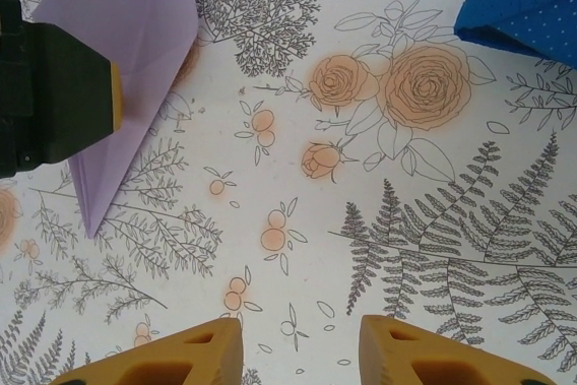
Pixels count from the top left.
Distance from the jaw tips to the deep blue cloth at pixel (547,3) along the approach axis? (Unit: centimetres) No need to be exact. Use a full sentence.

Depth-wise, along the approach, the deep blue cloth lies in front of the fingers by 8 cm.

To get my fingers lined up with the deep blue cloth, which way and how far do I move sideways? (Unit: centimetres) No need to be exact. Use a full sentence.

The left/right displacement of the deep blue cloth relative to the tool tip is 8 cm right.

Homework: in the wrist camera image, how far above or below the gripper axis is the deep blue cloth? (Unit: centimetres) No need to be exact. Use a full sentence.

In the gripper frame, the deep blue cloth's up/down displacement from the approach line is 7 cm up.

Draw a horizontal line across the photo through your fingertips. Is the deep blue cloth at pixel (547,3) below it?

No.

